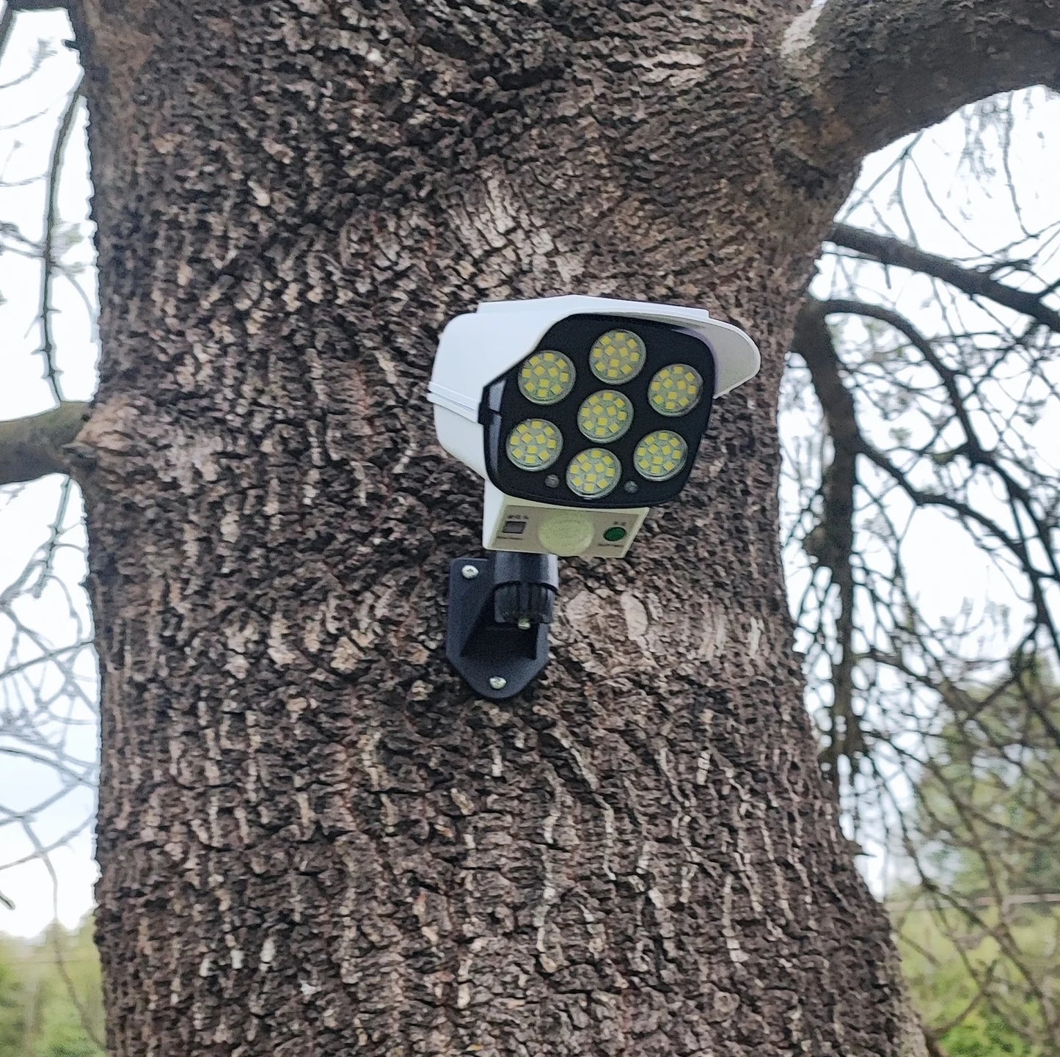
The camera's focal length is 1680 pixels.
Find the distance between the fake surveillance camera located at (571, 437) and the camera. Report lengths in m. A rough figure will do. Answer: About 0.74 metres.
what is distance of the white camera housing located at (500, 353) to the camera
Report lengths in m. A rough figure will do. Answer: About 0.75 metres.
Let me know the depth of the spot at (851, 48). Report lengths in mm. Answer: About 948 millimetres.
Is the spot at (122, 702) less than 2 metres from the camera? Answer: Yes.
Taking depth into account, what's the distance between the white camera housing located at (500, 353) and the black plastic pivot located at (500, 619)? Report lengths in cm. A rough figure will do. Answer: About 14 centimetres.
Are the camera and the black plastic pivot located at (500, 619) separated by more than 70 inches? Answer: No.
